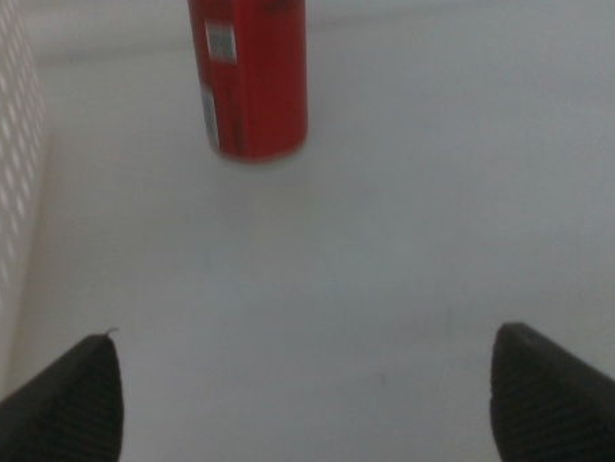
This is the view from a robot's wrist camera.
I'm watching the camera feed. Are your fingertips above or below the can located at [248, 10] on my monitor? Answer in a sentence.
In the frame, the fingertips are below the can located at [248, 10].

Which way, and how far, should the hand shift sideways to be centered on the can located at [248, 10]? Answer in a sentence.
The left/right gap between the gripper fingers and the can measures 1.9cm left.

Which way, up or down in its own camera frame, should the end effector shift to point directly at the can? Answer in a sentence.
Per the wrist feed, pointing the jaws at the can needs a move up.

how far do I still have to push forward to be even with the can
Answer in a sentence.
The fingertips would draw even with the can after a forward move of 18.1cm.

